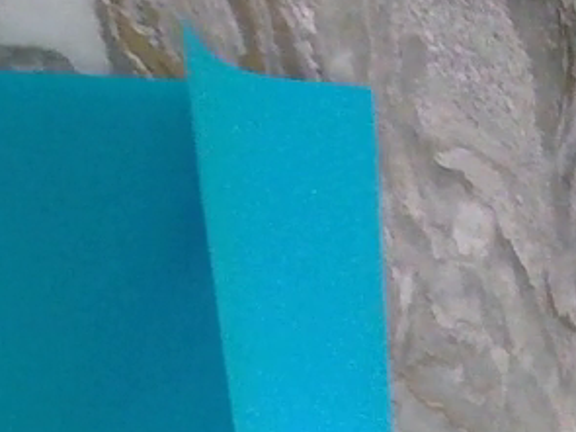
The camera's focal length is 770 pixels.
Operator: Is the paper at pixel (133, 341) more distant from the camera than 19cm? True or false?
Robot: false
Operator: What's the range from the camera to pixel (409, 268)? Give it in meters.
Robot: 0.177
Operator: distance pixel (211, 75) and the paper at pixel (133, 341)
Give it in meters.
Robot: 0.043
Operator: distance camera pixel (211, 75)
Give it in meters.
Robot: 0.121
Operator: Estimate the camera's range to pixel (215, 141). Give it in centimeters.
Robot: 12.0
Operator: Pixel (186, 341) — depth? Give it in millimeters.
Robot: 112
